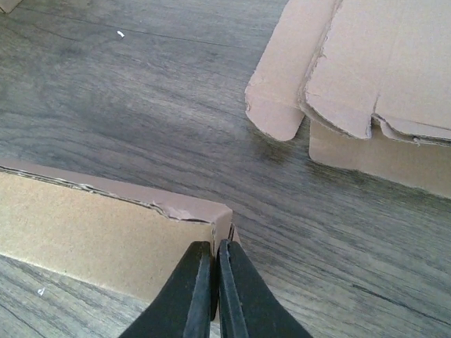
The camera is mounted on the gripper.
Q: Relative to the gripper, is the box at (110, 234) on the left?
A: yes
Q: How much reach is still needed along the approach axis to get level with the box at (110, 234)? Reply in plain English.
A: The remaining forward travel before the fingers are even with the box at (110, 234) is 1.2 cm.
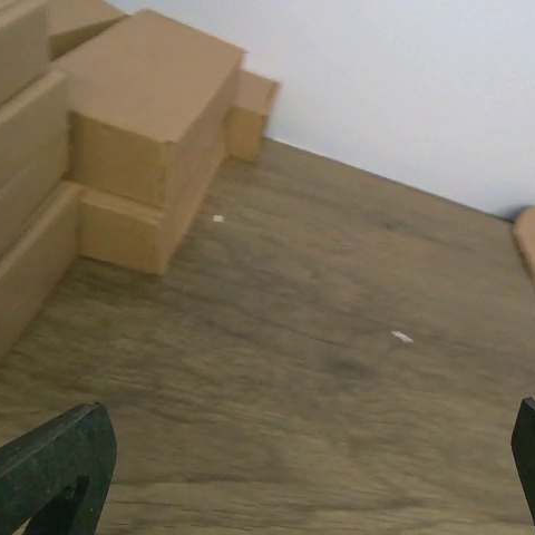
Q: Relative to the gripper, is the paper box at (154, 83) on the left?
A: yes
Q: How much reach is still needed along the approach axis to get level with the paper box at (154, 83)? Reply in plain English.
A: The remaining forward travel before the fingers are even with the paper box at (154, 83) is 24.5 cm.
